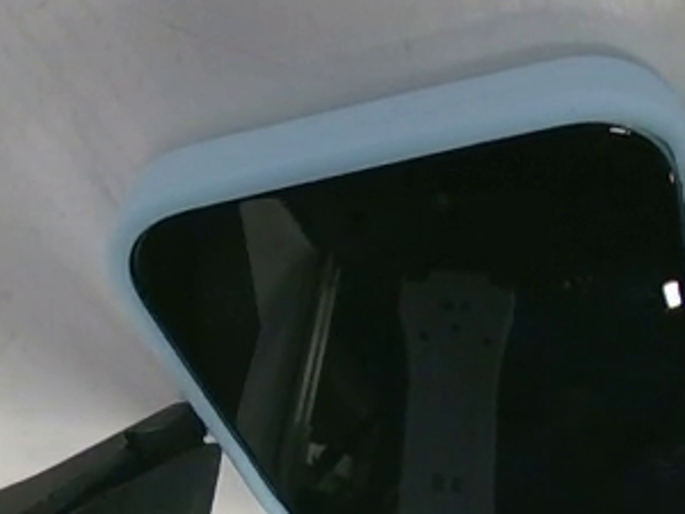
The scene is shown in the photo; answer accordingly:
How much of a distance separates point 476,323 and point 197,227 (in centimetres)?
3.7

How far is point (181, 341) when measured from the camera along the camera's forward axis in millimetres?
128

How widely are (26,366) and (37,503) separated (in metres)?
0.053

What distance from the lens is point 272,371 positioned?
0.423ft

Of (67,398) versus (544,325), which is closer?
(544,325)

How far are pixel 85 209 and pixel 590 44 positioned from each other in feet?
0.230

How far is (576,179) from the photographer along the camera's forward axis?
10.2 cm

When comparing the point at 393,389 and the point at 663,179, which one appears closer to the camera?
the point at 663,179

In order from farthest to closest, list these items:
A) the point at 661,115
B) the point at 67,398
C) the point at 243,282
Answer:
the point at 67,398
the point at 243,282
the point at 661,115

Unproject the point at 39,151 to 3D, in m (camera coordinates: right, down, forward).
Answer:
(-0.038, -0.013, 0.122)

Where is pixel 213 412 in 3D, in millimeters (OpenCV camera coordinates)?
(-19, 23, 136)

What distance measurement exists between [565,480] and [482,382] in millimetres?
24

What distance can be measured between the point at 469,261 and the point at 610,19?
3.3cm

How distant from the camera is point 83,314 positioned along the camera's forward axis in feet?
0.460

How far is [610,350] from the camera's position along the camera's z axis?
4.60 inches

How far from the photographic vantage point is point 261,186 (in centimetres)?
11.0

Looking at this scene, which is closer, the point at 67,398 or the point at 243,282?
the point at 243,282

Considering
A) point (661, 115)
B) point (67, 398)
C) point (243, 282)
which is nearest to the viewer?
point (661, 115)

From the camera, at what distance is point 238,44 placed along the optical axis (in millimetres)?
109

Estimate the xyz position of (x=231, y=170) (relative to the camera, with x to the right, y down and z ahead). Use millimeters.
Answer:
(-13, -10, 111)

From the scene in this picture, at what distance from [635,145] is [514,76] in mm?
16

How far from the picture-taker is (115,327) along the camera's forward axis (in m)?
0.141

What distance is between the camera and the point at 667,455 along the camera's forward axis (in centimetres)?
12.8
